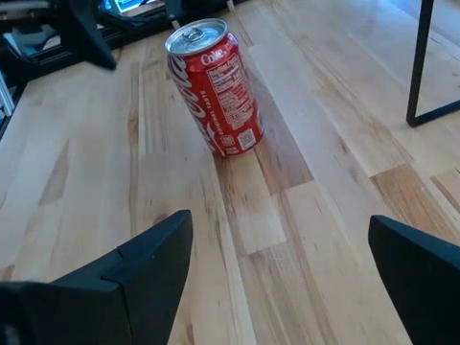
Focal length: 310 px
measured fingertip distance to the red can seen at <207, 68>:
18.3 cm.
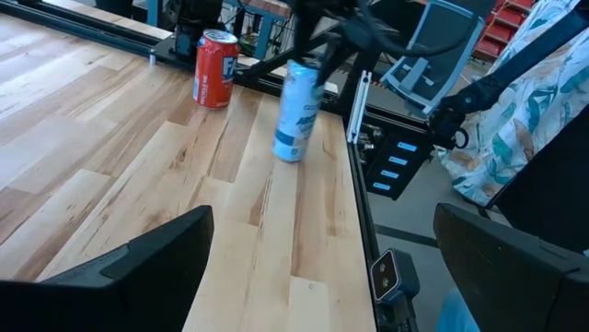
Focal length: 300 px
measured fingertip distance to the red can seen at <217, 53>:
43.6 cm.
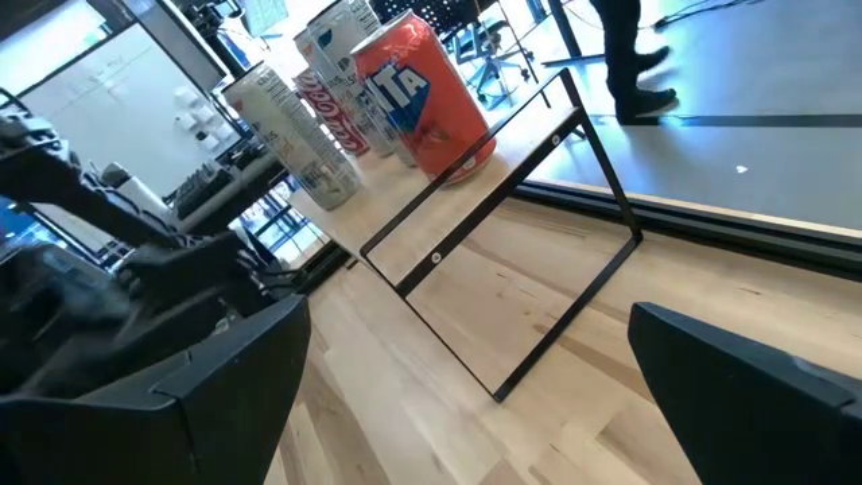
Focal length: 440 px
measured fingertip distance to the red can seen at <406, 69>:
23.2 cm.
